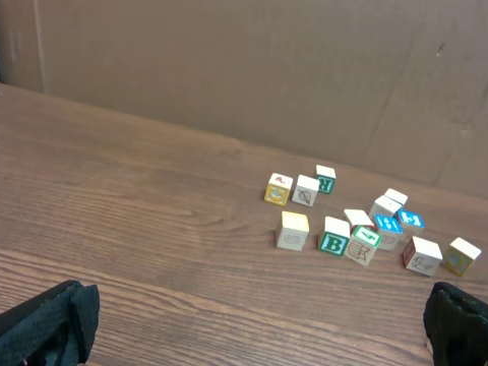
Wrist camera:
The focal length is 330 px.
[request] If the camera wanted to lean toward the yellow cube located at (462, 253), which way would it lean, right or left? Answer in JSON.
[reply] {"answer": "right"}
[request] Hauling the white cube located at (307, 184) over to the yellow cube located at (462, 253), which side of the white cube located at (307, 184) is the leading side, left or right? Answer in JSON.
[reply] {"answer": "right"}
[request] To drag a selection box from the center of the yellow cube located at (462, 253) to the center of the white cube located at (307, 184) in top-origin pixel coordinates, would the y displacement be negative or positive? Answer in JSON.
[reply] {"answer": "negative"}
